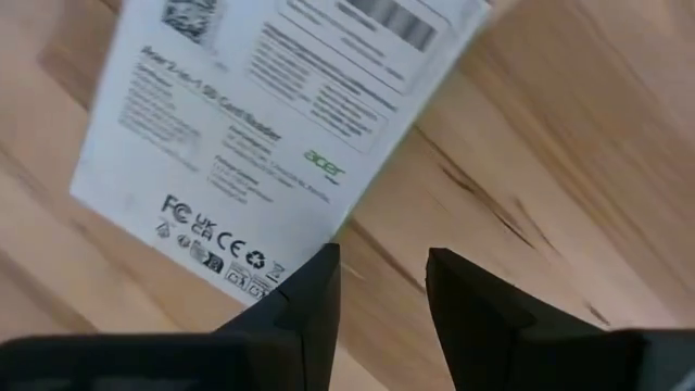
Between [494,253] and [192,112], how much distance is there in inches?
4.21

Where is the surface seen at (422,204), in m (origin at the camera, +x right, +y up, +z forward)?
(0.022, -0.003, 0.115)

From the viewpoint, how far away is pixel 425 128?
10.7 centimetres

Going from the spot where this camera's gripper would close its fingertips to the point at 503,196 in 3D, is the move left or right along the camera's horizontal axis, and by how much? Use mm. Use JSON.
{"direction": "right", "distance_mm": 36}

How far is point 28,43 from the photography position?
4.87 inches

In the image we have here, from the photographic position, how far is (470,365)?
7.4cm

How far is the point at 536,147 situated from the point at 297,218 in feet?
0.252

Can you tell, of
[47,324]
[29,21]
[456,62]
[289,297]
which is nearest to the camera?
[289,297]

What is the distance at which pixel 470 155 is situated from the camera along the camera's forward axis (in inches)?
4.22

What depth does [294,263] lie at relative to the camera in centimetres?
12.2

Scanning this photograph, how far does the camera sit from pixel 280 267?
0.123 m

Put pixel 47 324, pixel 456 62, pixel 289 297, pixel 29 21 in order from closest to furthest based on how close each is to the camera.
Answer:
1. pixel 289 297
2. pixel 456 62
3. pixel 29 21
4. pixel 47 324

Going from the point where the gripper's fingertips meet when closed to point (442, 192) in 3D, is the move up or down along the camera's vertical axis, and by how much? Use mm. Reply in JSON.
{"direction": "up", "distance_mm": 20}

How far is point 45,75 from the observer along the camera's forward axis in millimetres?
127

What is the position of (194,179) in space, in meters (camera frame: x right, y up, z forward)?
(-0.053, 0.005, 0.117)

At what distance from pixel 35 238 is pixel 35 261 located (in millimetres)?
13

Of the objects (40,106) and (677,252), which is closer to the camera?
(677,252)

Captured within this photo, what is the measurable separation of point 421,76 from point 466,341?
66 mm

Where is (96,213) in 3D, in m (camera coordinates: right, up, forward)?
(-0.106, -0.007, 0.143)

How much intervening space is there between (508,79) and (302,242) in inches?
3.16

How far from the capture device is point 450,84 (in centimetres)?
10.2

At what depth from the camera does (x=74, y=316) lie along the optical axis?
0.167 metres

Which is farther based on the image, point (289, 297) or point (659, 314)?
point (659, 314)

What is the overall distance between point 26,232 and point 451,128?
185 millimetres

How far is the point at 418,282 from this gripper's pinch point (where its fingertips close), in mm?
23

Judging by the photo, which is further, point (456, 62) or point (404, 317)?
point (404, 317)

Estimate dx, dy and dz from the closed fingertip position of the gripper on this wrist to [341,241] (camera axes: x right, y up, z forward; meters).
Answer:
(-0.015, 0.002, 0.015)
